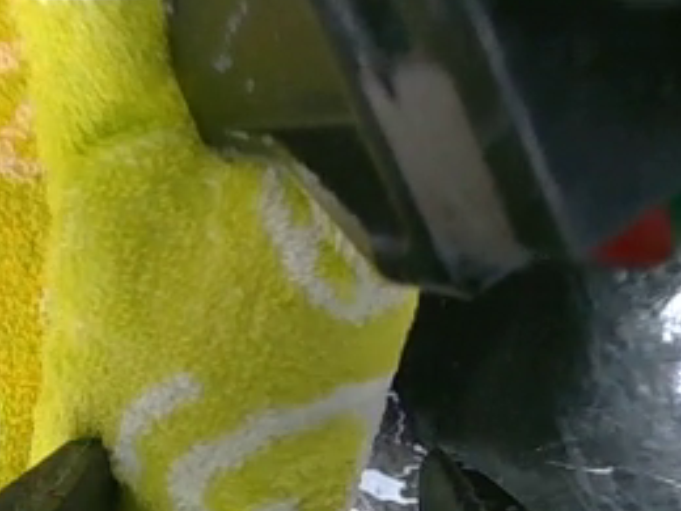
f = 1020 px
<question>camera to the spot at column 391, row 263 distance pls
Report lengths in meters. A rough figure will do.</question>
<answer>0.06</answer>
<question>How much distance separates the camera from the spot at column 155, row 182? Report lengths in meters. A rough figure will do.</question>
<answer>0.12</answer>
<question>I want to know how far the spot at column 278, row 389 is from the camera. Report lengths in meters. A rough figure will do.</question>
<answer>0.12</answer>
<question>depth of the spot at column 35, row 132
Report lengths in meters. A rough figure will do.</question>
<answer>0.14</answer>
<question>What distance is the spot at column 32, row 297 from the camera at? Report lengths in meters. A rough figure will do.</question>
<answer>0.15</answer>
<question>Along the viewing direction, how far away is the spot at column 106, row 98? Report lengths in meters. A rough figure will do.</question>
<answer>0.12</answer>
<question>How far away from the viewer does the spot at column 357, row 271 sit? Report lengths in meters. A rough figure will do.</question>
<answer>0.12</answer>
